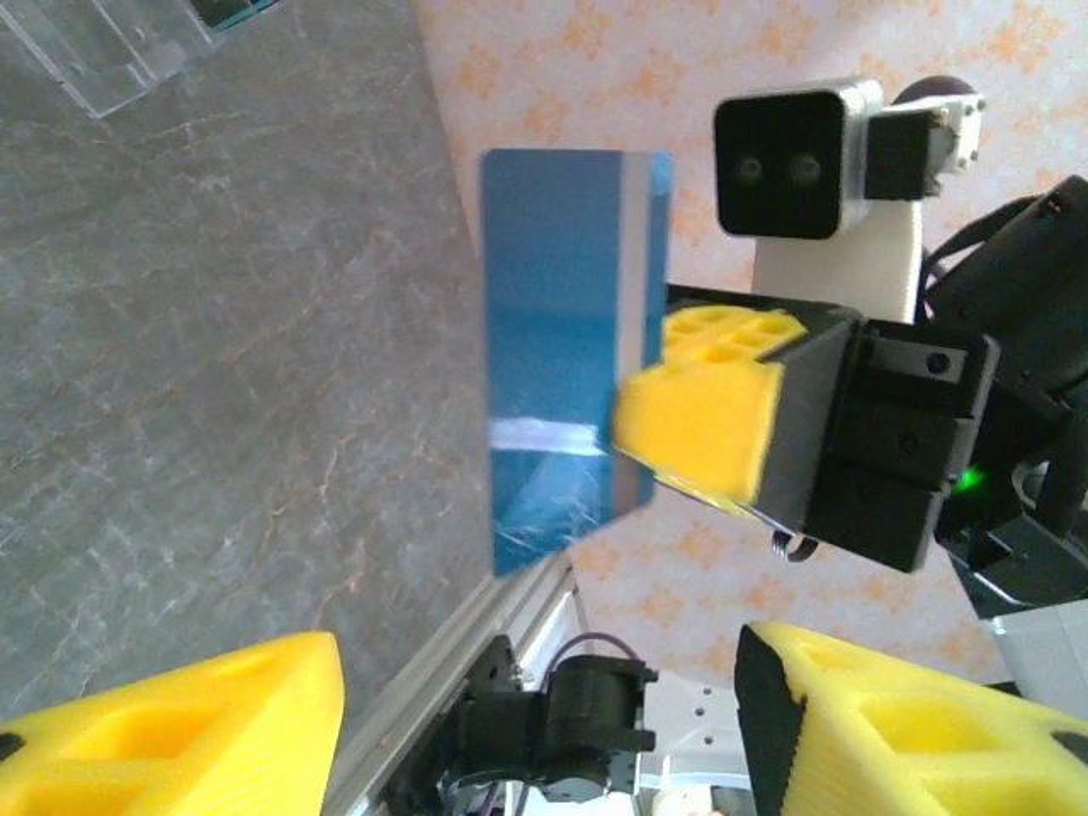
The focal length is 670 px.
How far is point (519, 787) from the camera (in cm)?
54.5
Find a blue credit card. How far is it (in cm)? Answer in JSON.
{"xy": [575, 220], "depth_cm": 13.3}
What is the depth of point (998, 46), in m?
0.590
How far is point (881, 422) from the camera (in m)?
0.183
